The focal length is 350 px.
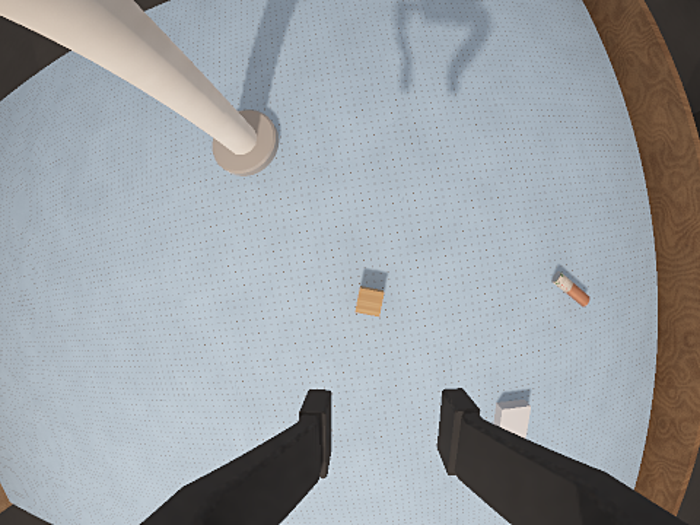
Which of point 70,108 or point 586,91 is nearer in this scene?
point 586,91

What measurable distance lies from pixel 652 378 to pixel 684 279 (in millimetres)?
178

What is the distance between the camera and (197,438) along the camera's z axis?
1.462ft

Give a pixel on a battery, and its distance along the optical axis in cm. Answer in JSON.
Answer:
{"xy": [570, 289], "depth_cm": 39.8}

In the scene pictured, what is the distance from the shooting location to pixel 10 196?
46.1cm

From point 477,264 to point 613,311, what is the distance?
244 millimetres

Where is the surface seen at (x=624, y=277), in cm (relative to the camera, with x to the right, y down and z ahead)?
(41.8, 2.3, 40.9)

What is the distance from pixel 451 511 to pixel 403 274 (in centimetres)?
38.7

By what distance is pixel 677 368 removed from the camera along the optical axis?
1.245ft

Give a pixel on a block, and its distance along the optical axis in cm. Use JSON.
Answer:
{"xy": [369, 301], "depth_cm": 40.0}

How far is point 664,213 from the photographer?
1.314ft

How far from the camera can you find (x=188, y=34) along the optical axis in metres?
0.436

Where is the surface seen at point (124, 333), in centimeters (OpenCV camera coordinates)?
(-34.9, 10.9, 44.9)

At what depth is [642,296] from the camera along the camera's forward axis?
1.338 feet

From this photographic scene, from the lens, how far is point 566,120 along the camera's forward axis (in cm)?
41.0

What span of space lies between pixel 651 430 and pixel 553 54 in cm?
70.2

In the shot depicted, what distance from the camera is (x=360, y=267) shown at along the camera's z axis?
429mm
